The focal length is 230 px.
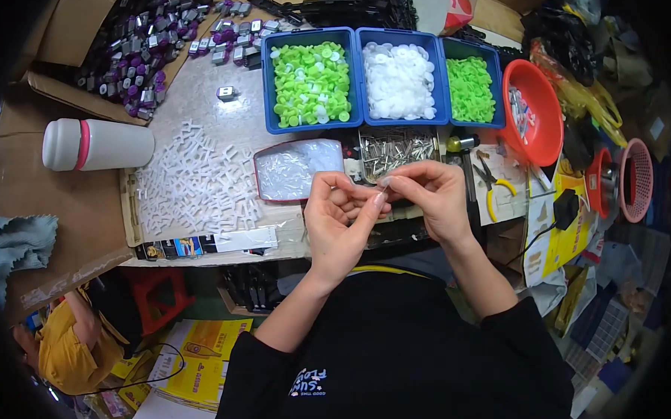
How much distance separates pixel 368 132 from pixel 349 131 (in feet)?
0.098

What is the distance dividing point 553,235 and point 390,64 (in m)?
0.528

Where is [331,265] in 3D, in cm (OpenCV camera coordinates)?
(-0.4, 5.6, 22.4)

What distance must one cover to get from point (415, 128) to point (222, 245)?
0.340m

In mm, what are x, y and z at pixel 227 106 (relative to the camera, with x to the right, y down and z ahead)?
(-166, -157, 297)

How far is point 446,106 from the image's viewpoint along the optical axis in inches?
10.53

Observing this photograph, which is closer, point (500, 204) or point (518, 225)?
point (500, 204)

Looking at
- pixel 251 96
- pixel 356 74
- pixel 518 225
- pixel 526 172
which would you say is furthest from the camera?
pixel 518 225

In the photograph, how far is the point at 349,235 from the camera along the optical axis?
219mm

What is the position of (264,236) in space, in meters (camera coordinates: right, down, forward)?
(-0.105, 0.040, 0.325)

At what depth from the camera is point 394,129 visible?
11.98 inches

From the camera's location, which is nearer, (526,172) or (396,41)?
(396,41)

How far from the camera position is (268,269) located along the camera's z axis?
628mm

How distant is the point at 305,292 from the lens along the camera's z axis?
9.61 inches

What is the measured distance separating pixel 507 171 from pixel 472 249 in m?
0.229

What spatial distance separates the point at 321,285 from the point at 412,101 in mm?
258

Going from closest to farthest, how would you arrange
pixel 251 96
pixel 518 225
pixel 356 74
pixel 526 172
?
pixel 356 74 → pixel 251 96 → pixel 526 172 → pixel 518 225

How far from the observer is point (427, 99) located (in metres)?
0.278

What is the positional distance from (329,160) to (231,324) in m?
1.155

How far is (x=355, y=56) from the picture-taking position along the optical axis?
241 mm

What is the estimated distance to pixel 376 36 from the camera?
0.243m

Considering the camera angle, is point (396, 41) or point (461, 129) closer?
point (396, 41)

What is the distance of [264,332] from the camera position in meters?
0.278
